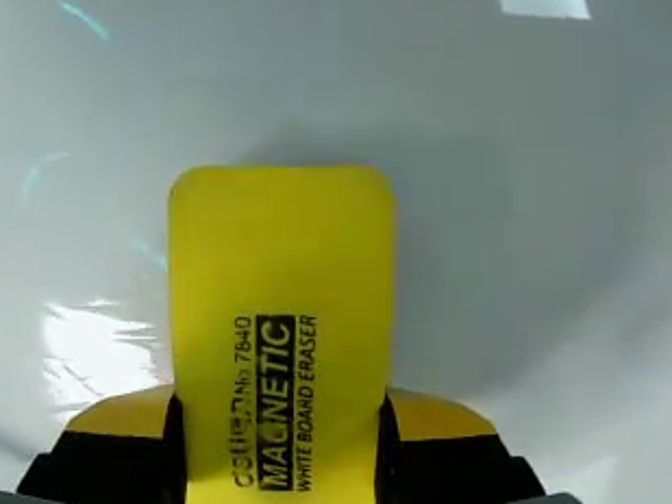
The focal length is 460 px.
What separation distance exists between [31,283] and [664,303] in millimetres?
214

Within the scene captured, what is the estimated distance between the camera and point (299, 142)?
0.405 feet

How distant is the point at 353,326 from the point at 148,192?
7.1cm

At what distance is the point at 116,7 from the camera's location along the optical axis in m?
0.117

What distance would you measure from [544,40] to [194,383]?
0.141m

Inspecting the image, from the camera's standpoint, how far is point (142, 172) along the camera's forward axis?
121mm

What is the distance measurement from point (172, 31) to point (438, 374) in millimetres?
129

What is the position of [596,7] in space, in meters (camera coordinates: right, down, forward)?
(0.097, -0.082, 0.128)

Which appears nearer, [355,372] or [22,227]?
[355,372]

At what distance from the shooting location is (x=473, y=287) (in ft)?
0.424

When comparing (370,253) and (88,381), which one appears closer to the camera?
(370,253)

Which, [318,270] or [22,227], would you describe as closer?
[318,270]

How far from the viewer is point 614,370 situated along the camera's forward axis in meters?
0.135

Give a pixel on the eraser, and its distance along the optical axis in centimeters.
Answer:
[281,359], 9.0 centimeters

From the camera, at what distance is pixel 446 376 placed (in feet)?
0.427

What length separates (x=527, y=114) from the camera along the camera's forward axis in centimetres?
12.8

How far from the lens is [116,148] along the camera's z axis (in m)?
0.120

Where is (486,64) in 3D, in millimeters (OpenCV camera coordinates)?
(47, -55, 126)
